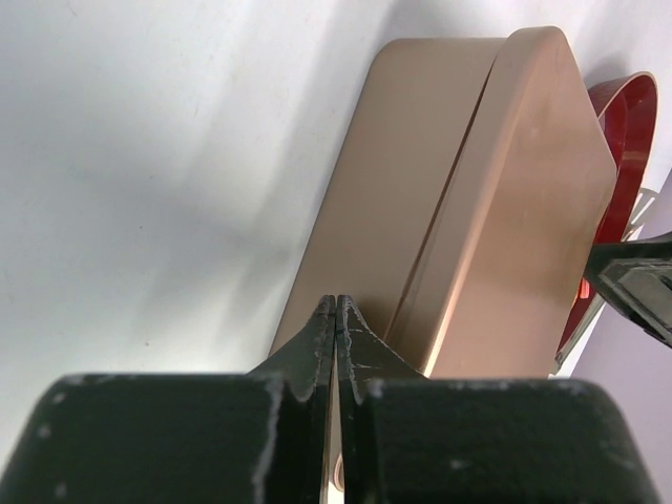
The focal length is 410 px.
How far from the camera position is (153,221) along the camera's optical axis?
123 millimetres

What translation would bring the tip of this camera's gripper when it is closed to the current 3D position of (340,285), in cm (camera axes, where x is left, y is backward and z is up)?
(-0.2, -0.7, 0.6)

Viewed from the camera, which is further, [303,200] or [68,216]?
[303,200]

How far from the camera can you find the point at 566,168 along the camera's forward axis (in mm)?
175

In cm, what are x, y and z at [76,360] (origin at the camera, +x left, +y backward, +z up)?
(7.8, -12.1, -3.1)

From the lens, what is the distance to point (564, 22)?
26.6 cm

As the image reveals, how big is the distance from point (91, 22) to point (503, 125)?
114 mm

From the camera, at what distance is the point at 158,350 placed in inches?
5.46

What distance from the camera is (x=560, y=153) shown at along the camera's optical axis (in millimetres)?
163

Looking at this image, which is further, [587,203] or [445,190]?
[587,203]

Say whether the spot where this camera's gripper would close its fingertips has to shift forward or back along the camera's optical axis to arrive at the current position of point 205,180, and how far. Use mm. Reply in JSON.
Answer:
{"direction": "back", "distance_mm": 19}

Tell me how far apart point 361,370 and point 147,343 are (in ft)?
0.286

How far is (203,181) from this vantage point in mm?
130

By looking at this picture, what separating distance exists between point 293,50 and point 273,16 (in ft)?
0.041

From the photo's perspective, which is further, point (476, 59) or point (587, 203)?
point (587, 203)

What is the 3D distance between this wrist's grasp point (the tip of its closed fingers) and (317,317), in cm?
3.1

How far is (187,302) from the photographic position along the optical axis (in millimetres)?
141

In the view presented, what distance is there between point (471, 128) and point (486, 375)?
0.348 ft

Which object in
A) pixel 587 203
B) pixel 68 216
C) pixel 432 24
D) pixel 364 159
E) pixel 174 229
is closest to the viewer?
pixel 68 216

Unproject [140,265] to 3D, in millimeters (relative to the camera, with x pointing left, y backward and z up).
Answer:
(61, -125, -3)

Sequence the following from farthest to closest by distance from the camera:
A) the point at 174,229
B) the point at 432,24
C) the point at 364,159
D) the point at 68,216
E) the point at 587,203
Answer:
the point at 587,203 > the point at 432,24 > the point at 364,159 > the point at 174,229 > the point at 68,216

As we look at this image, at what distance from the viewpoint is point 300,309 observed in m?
0.168

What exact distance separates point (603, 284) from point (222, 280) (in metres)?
0.264

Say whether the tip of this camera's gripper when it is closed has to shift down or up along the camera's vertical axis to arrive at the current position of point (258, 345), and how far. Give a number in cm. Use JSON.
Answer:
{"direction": "down", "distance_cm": 2.0}

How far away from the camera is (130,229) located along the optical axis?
11.9cm

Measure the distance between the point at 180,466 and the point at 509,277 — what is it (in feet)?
0.504

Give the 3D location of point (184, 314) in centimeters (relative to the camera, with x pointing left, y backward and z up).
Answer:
(5.4, -14.1, -2.0)
